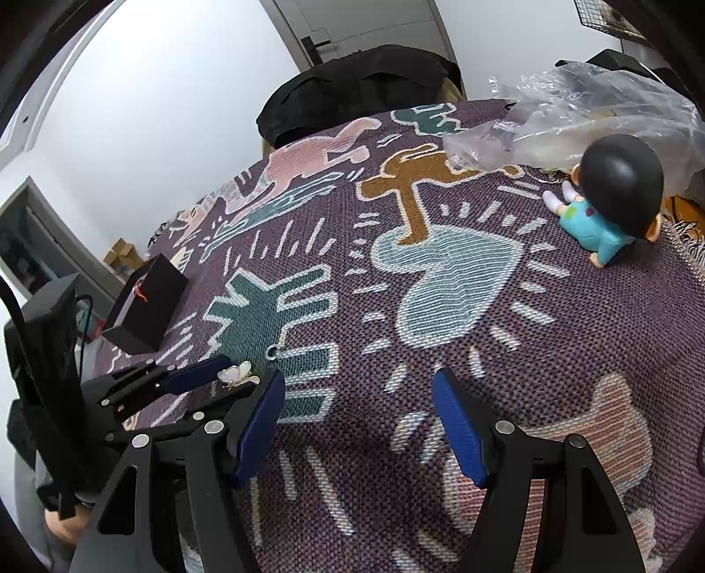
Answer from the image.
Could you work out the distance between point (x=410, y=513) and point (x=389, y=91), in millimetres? 649mm
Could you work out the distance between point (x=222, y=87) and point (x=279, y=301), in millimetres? 1716mm
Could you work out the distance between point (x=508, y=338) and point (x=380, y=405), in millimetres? 78mm
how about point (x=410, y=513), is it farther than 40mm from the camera yes
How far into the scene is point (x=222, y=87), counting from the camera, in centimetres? 108.6cm
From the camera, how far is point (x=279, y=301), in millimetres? 220mm
